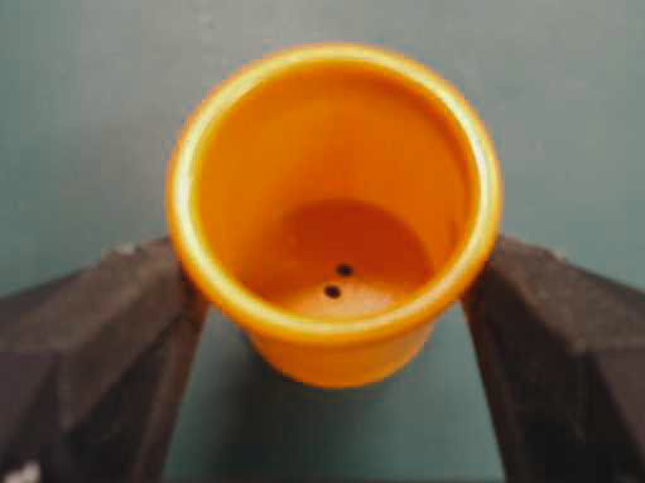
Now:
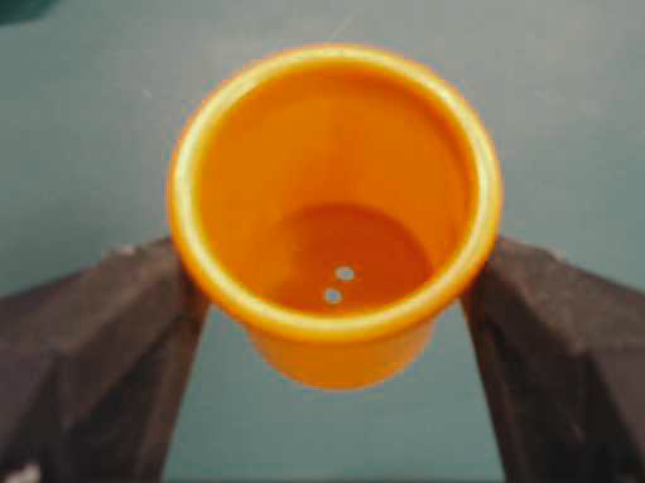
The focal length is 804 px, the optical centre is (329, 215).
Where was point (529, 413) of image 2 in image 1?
on the gripper
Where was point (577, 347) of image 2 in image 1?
on the gripper
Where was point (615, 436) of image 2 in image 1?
on the gripper
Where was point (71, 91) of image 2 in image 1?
out of view
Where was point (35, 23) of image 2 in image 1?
out of view
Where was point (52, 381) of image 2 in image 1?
on the gripper
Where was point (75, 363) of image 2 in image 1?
on the gripper
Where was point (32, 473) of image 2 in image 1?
on the gripper
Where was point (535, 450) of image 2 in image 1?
on the gripper
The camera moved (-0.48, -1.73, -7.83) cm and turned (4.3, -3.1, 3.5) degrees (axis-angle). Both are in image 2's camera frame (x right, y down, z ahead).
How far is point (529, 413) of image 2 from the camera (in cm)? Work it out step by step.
In image 1: it moves with the camera, so can't triangulate
Depth: about 13.0 cm
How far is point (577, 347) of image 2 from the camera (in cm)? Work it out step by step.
In image 1: it moves with the camera, so can't triangulate
Depth: about 10.2 cm
